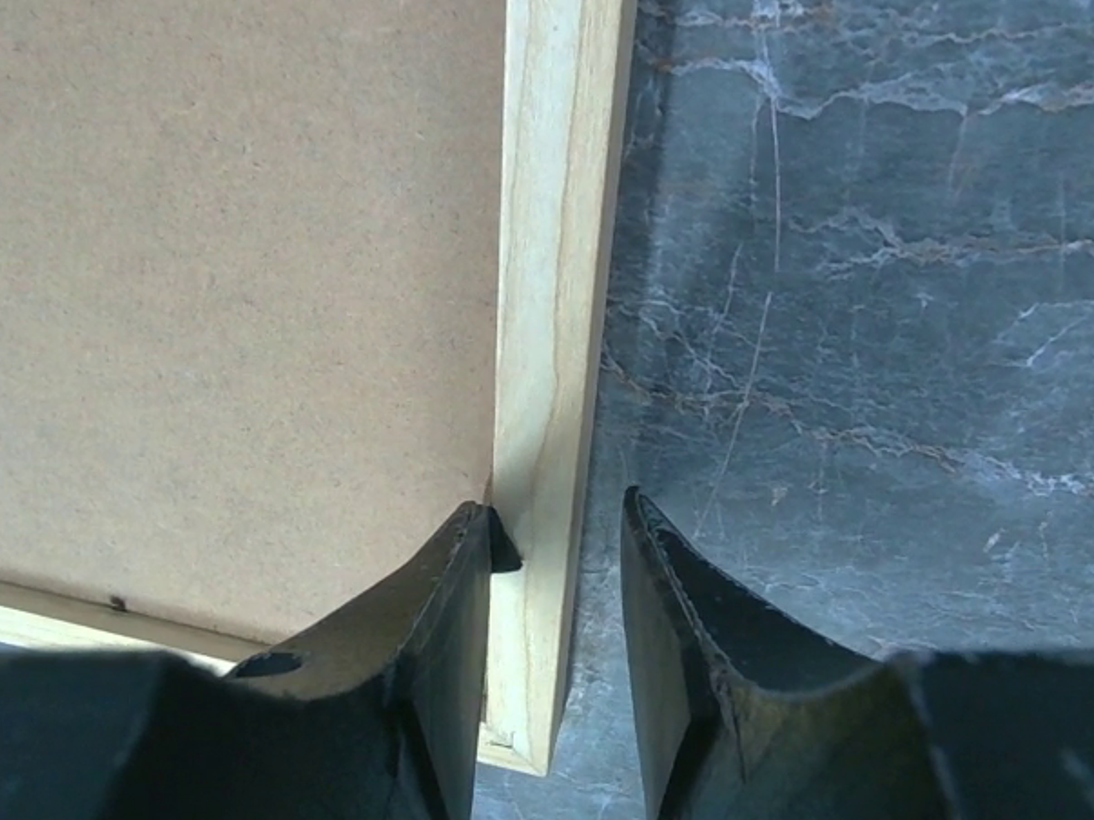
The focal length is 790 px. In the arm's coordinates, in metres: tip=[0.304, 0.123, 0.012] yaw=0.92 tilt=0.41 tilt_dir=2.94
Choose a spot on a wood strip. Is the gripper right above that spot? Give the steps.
Wood strip: at (539, 403)
Spot straight below the gripper: (557, 511)
Error right in the picture ≈ -0.003 m
Error up in the picture ≈ 0.023 m
Picture right, in the arm's axes = (cos(yaw), sin(yaw)) = (cos(0.92), sin(0.92)) = (0.606, 0.796)
Picture up, in the arm's axes = (-sin(yaw), cos(yaw)) = (-0.796, 0.606)
Move = error right × picture right + error up × picture up = -0.003 × (0.606, 0.796) + 0.023 × (-0.796, 0.606) = (-0.020, 0.012) m
Target = tip + move = (0.304, 0.123) + (-0.020, 0.012) = (0.284, 0.135) m
Length of the move = √((-0.020)² + 0.012²) = 0.023 m
Lined up (within 0.02 m)? 0.023 ≥ 0.02, so no
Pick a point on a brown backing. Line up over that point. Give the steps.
Brown backing: at (149, 185)
Spot straight below the gripper: (557, 511)
Error right in the picture ≈ -0.075 m
Error up in the picture ≈ 0.057 m
Picture right, in the arm's axes = (cos(yaw), sin(yaw)) = (cos(0.92), sin(0.92)) = (0.606, 0.796)
Picture up, in the arm's axes = (-sin(yaw), cos(yaw)) = (-0.796, 0.606)
Move = error right × picture right + error up × picture up = -0.075 × (0.606, 0.796) + 0.057 × (-0.796, 0.606) = (-0.091, -0.025) m
Target = tip + move = (0.304, 0.123) + (-0.091, -0.025) = (0.213, 0.098) m
Length of the move = √((-0.091)² + (-0.025)²) = 0.094 m
Lined up before the move (within 0.02 m)? 0.094 ≥ 0.02, so no
